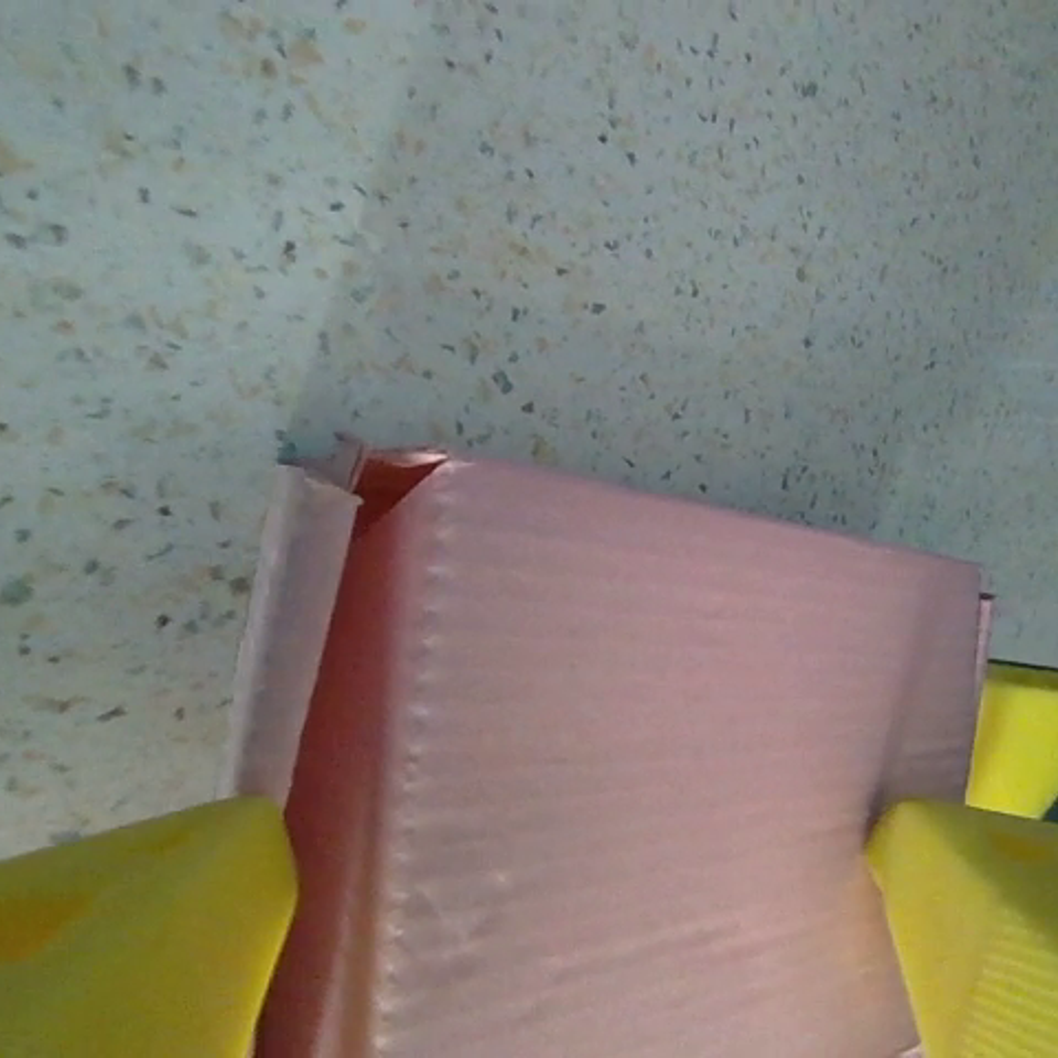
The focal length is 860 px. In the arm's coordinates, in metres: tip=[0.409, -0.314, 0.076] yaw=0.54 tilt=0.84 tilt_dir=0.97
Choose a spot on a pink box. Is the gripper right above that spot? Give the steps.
Pink box: pixel (585, 748)
Where the gripper would land: (449, 775)
Error right in the picture ~ 0.023 m
Error up in the picture ~ -0.002 m
Picture right, in the arm's axes = (cos(yaw), sin(yaw)) = (cos(0.54), sin(0.54)) = (0.858, 0.514)
Picture up, in the arm's axes = (-sin(yaw), cos(yaw)) = (-0.514, 0.858)
Move = error right * picture right + error up * picture up = 0.023 * (0.858, 0.514) + (-0.002) * (-0.514, 0.858) = (0.021, 0.010) m
Target = tip + move = (0.409, -0.314) + (0.021, 0.010) = (0.430, -0.304) m
Length of the move = sqrt(0.021**2 + 0.010**2) = 0.023 m
Lined up (within 0.02 m)? 0.023 >= 0.02, so no
